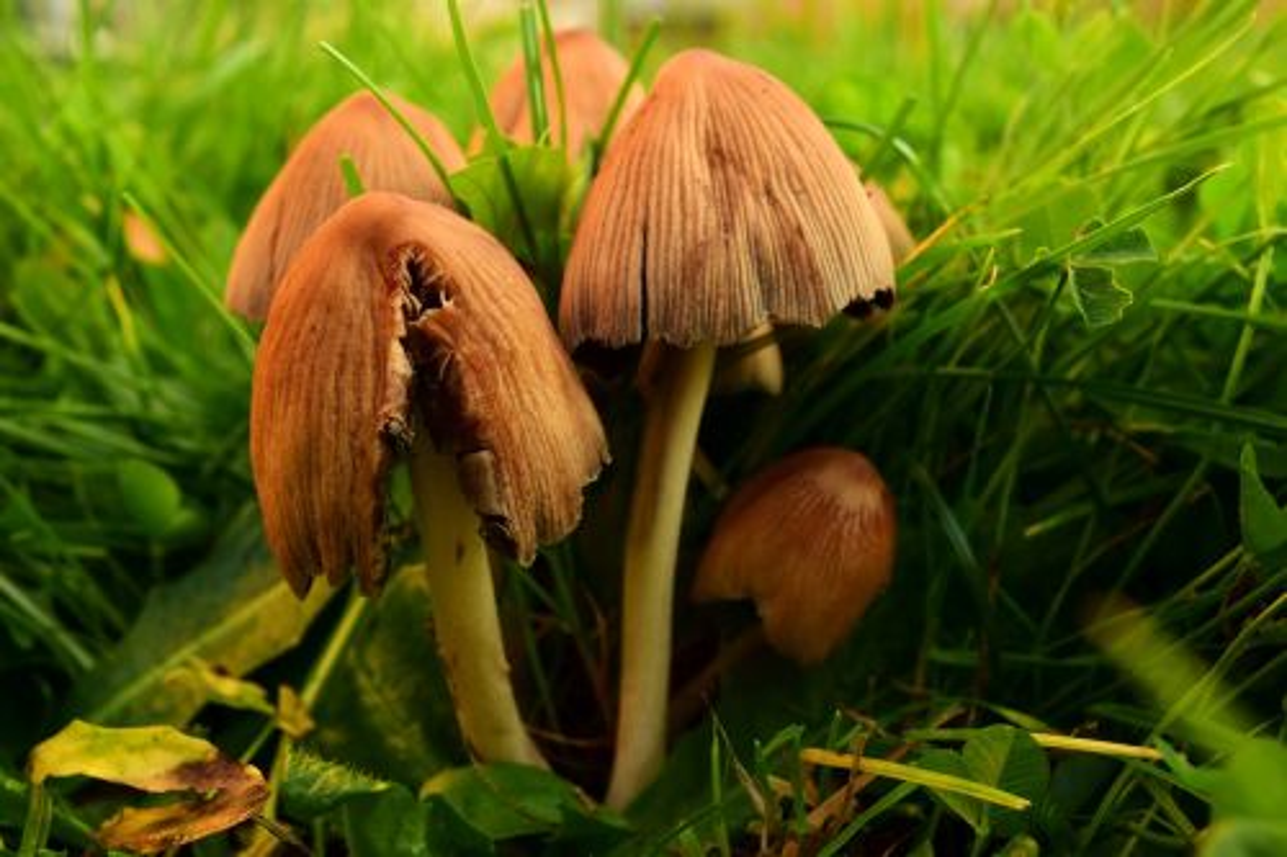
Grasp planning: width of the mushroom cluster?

6.2 centimeters

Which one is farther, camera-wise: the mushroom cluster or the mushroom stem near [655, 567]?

the mushroom stem

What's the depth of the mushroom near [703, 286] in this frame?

18.8 centimeters

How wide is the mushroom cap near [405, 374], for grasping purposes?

3.6 centimeters

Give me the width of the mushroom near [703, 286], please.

3.2 centimeters

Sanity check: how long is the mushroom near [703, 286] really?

7.3 centimeters

